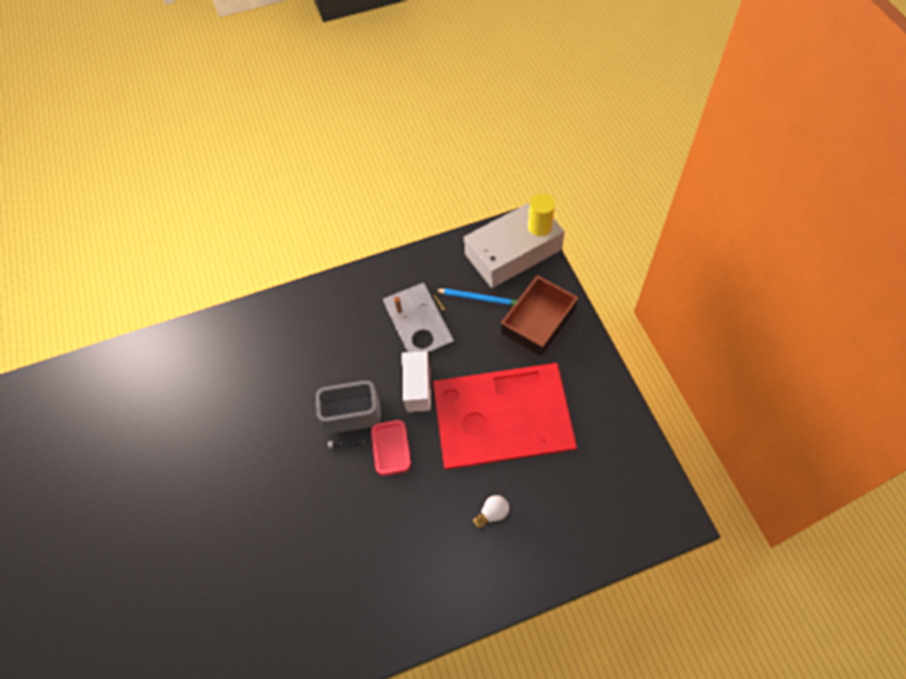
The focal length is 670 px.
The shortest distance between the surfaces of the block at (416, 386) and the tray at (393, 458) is 2.2 centimeters.
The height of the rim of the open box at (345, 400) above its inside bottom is 4.6 centimeters.
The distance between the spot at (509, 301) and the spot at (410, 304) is 17.0 centimeters.
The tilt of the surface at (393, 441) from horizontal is 1 deg.
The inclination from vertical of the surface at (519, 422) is 90 deg.
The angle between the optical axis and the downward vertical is 29 deg.
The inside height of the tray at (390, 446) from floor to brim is 0.8 centimeters.
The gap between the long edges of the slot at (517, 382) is 3.1 centimeters.
